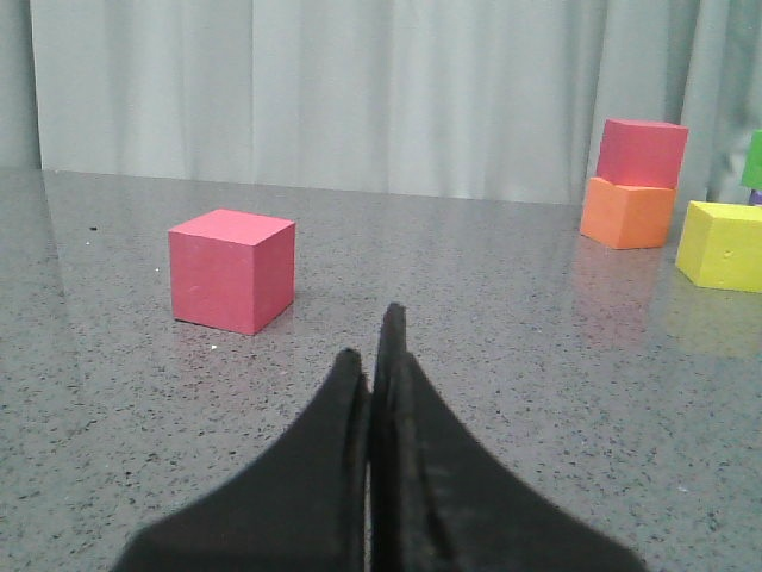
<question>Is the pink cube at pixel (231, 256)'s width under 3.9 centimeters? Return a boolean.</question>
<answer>False</answer>
